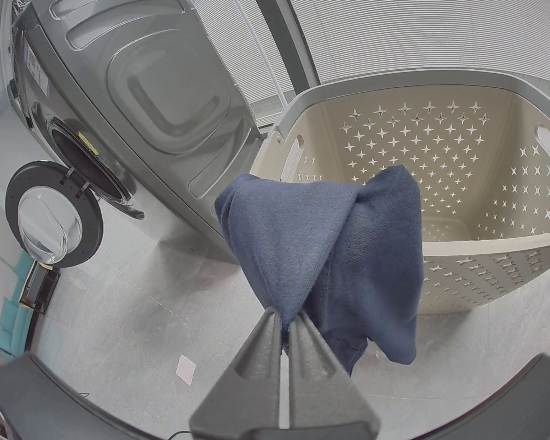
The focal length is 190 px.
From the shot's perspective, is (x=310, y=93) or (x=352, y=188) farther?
(x=310, y=93)

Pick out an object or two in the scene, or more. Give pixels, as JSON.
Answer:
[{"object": "basket", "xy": [509, 243]}, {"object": "open door", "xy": [53, 220]}]

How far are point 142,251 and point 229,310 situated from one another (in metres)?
0.691

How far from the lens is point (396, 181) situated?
78 millimetres

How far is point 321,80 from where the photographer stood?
2.235 ft

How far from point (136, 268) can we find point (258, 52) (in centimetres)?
116.7

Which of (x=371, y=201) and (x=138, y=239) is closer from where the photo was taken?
(x=371, y=201)

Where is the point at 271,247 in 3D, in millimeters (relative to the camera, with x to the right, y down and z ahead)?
(-2, 14, 95)

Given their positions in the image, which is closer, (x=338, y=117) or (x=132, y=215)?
(x=338, y=117)

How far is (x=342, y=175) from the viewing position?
0.364 metres

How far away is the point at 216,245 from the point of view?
454 millimetres

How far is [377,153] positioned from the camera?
0.301m

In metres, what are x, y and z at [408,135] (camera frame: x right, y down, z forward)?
(0.223, -0.139, 0.249)

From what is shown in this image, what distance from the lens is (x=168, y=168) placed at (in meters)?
0.320

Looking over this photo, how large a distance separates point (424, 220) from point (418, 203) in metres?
0.427

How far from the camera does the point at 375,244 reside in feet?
0.277

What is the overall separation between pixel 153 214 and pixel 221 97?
34.3cm

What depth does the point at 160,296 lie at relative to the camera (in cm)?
62.0
